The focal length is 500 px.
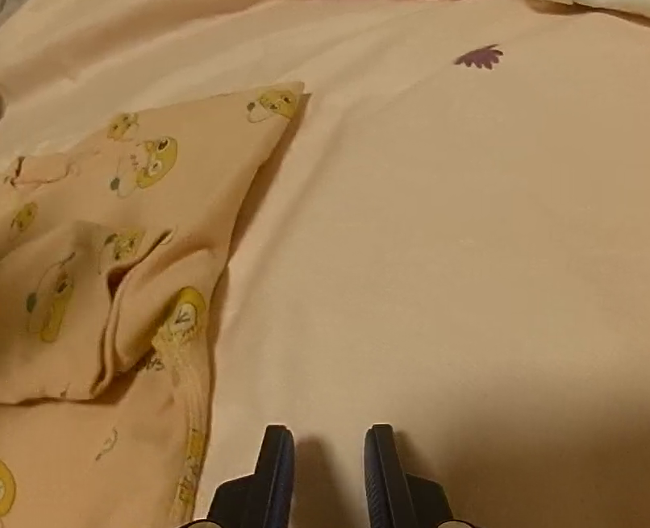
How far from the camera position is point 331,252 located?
0.555 ft

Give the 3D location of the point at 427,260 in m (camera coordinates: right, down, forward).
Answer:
(0.032, -0.001, 0.153)

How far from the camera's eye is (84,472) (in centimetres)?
14.3

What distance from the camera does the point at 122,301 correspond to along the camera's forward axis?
184mm

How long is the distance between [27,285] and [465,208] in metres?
0.200

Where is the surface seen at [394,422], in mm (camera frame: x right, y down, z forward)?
(18, 42, 125)

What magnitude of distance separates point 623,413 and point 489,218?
7.5 cm

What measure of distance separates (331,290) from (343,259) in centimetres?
1.3

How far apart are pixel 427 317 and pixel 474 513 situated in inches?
2.28

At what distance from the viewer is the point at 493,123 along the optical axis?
18.1cm

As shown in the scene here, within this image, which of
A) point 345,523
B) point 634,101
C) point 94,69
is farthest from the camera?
point 94,69

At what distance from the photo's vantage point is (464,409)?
0.121 metres

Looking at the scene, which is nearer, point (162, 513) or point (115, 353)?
point (162, 513)

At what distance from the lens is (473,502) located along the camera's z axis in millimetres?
105

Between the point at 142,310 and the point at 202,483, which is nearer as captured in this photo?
the point at 202,483

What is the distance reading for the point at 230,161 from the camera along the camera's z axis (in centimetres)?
21.2

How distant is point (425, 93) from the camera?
0.207m

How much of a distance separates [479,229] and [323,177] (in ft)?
0.224

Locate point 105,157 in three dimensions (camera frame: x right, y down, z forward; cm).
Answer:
(-13.2, -6.6, 27.5)

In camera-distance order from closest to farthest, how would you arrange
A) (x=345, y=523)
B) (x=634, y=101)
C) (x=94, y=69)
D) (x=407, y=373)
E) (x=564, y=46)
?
(x=345, y=523)
(x=407, y=373)
(x=634, y=101)
(x=564, y=46)
(x=94, y=69)

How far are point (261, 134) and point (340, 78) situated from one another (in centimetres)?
5.6

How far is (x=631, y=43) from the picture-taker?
19.1 centimetres

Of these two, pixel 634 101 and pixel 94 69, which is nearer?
pixel 634 101
